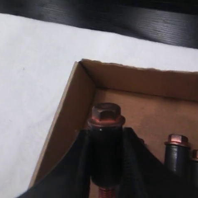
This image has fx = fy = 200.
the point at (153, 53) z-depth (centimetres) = 24.8
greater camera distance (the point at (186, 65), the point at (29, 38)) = point at (29, 38)
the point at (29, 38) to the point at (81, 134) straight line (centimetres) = 24.5
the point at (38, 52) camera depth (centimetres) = 29.0
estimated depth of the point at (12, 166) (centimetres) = 22.5
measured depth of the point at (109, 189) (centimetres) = 10.9
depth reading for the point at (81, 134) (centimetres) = 11.3
